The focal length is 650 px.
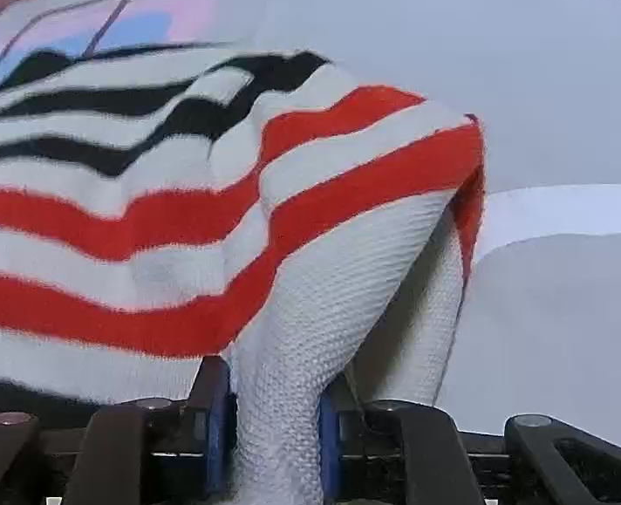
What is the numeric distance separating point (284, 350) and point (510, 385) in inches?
2.98

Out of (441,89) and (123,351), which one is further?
(441,89)

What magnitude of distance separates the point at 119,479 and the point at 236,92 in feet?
0.552

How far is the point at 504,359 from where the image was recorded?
17.5cm

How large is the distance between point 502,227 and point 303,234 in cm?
8.7

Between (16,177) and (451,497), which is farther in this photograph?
(16,177)

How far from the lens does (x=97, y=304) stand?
0.617 feet

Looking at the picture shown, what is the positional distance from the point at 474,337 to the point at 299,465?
0.087 m

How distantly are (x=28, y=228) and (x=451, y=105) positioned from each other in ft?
0.554

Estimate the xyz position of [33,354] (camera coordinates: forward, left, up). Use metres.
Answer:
(0.168, 0.076, -0.029)

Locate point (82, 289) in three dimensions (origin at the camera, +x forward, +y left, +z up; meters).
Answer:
(0.194, 0.070, -0.012)

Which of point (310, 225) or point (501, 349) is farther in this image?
point (501, 349)

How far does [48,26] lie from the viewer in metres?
0.448

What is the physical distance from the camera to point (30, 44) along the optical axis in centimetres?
43.3

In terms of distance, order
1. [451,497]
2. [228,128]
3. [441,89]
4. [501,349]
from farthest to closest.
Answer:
[441,89] → [228,128] → [501,349] → [451,497]

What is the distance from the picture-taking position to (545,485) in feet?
0.232

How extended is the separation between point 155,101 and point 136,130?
0.055 ft

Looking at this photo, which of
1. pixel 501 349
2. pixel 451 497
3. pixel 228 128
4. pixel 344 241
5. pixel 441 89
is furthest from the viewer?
pixel 441 89

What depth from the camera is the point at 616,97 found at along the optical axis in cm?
23.4

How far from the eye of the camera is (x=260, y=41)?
0.332m

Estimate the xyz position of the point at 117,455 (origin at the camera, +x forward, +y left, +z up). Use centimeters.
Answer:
(8.0, 2.5, -2.7)

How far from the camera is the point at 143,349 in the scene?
162 mm

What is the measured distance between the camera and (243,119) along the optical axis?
8.27 inches
